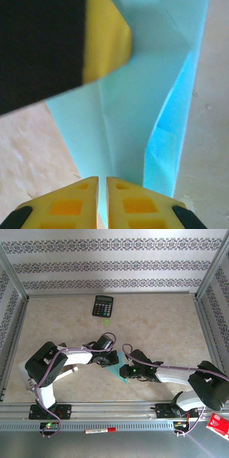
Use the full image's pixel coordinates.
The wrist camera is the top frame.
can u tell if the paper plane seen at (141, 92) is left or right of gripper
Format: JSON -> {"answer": "right"}
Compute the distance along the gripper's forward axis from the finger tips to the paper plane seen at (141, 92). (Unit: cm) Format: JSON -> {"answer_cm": 2.3}
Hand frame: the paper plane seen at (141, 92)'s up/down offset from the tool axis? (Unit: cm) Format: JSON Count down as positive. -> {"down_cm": -4.0}
